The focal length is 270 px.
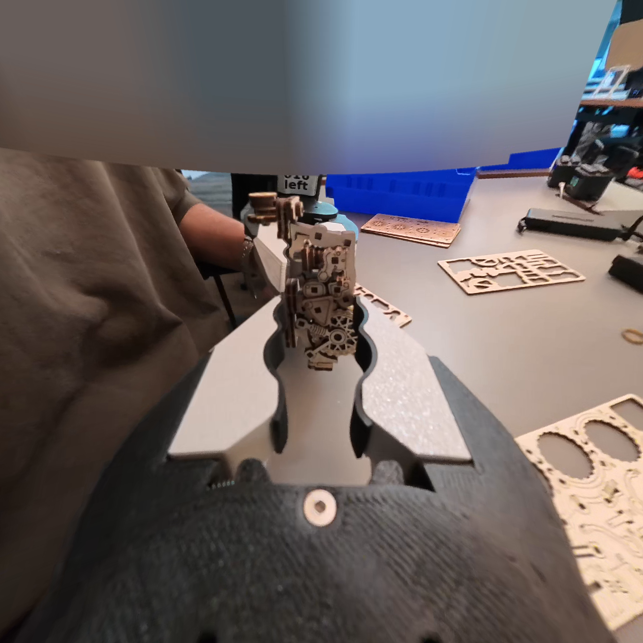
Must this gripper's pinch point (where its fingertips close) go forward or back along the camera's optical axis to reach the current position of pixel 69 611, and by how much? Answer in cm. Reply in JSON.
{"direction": "back", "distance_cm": 11.2}

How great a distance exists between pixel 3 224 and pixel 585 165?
0.91 meters

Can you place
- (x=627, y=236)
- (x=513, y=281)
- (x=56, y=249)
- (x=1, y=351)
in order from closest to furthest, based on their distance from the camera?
(x=1, y=351) → (x=56, y=249) → (x=513, y=281) → (x=627, y=236)

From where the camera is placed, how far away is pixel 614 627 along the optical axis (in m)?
0.13

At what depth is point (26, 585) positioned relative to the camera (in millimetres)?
134

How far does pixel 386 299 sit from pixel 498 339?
0.13 meters

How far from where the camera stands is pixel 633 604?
5.47 inches

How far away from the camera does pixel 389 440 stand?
0.218 ft

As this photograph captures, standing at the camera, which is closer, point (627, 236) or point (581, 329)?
point (581, 329)

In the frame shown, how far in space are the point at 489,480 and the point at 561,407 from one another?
0.24 metres

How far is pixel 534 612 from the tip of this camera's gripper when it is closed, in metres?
0.13

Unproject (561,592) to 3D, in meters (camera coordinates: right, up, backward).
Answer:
(0.039, -0.044, -0.043)

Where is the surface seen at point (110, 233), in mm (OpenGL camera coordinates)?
(-146, 61, -186)

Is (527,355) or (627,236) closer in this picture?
(527,355)

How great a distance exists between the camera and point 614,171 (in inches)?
21.85

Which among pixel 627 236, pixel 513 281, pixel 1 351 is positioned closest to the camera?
pixel 1 351

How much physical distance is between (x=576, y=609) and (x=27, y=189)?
258 millimetres

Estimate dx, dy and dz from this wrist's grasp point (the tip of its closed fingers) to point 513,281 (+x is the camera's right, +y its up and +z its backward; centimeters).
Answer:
(26.5, 4.1, -21.9)

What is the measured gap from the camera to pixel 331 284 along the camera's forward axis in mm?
144

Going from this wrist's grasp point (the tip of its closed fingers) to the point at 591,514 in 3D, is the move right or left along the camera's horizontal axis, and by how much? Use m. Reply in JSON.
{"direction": "right", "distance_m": 0.168}

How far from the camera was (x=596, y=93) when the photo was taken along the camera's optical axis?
2.02 metres

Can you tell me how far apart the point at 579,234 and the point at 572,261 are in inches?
3.96

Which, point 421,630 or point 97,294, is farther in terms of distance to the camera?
point 97,294

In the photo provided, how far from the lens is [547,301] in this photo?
0.33 meters

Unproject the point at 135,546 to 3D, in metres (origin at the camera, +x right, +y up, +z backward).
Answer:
(-0.031, -0.037, -0.045)

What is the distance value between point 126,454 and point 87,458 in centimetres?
15.6

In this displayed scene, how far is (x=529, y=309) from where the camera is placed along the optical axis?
1.064ft
